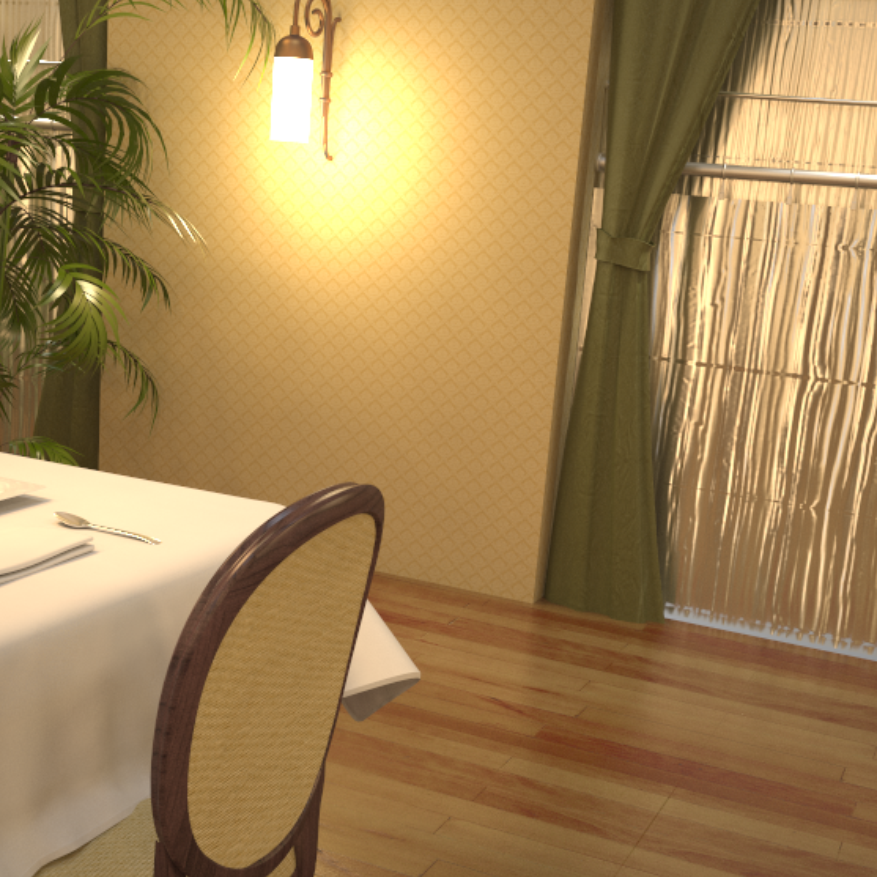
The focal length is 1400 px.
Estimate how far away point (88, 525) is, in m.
1.98
